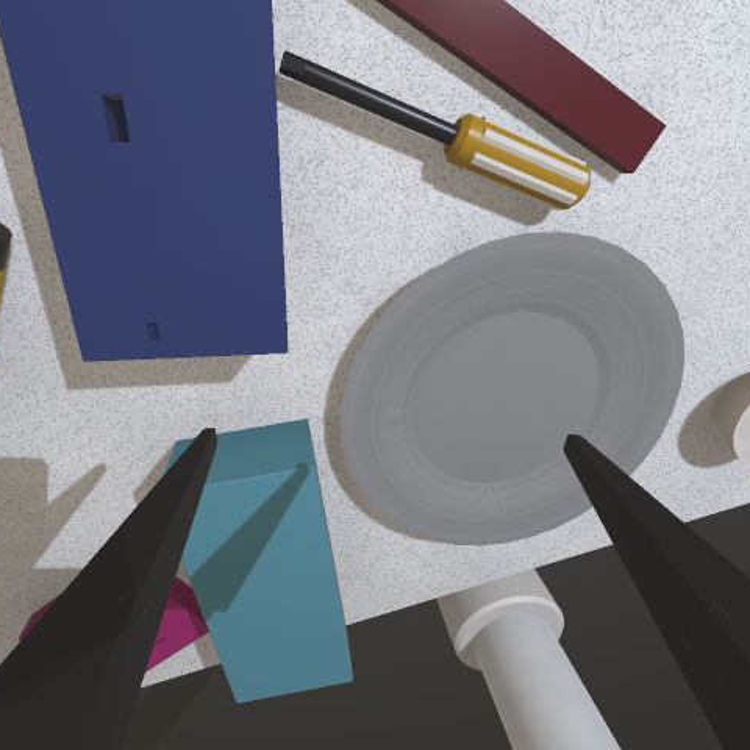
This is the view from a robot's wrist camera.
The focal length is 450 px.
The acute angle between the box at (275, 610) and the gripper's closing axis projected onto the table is 82 degrees.
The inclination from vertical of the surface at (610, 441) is 76 degrees.
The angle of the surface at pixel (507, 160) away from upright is 83 degrees.
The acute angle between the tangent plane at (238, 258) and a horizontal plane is 0 degrees.
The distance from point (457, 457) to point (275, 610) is 14.9 centimeters.
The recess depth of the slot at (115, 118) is 1.3 centimeters.
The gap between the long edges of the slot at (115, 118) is 0.7 centimeters.
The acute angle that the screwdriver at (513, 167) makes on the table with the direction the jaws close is 19 degrees.
